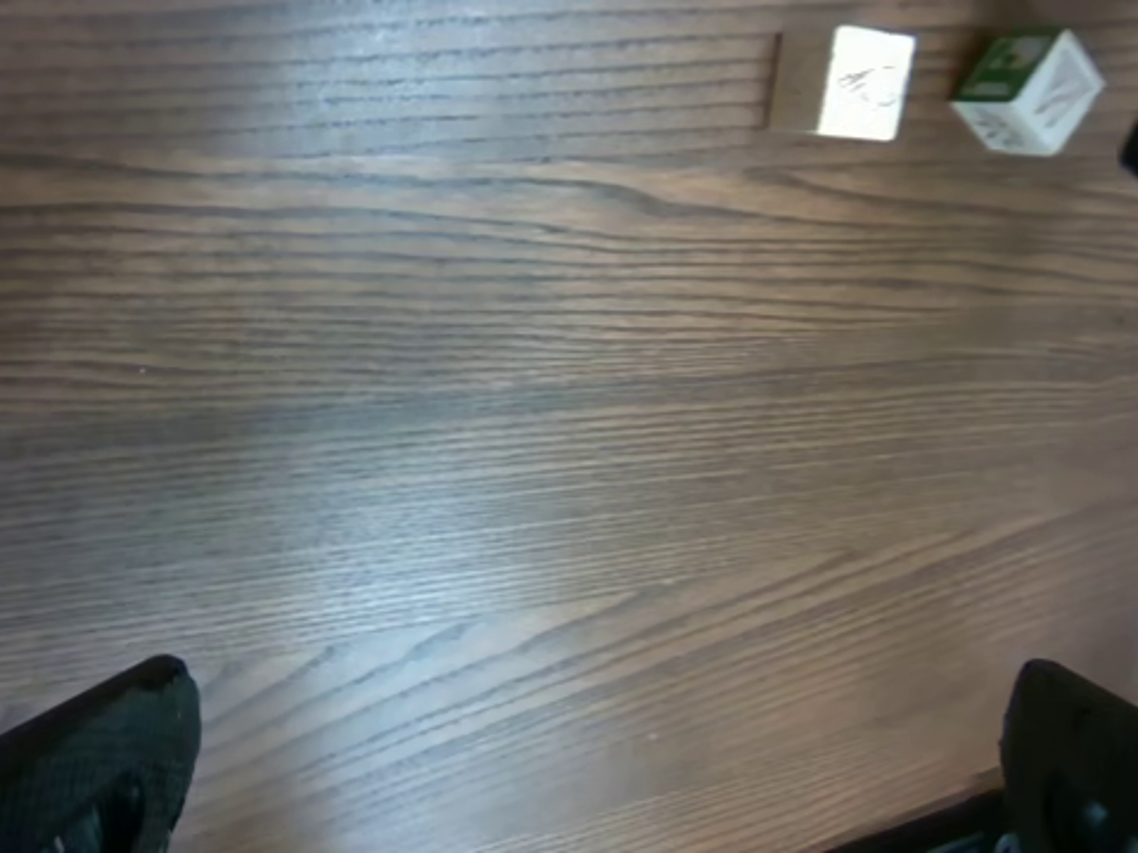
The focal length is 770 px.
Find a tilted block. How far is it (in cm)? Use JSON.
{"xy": [1025, 93], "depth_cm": 25.5}
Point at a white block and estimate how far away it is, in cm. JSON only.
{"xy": [868, 84], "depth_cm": 23.2}
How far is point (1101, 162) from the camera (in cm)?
31.9
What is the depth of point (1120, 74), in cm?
30.5
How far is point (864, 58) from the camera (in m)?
0.23
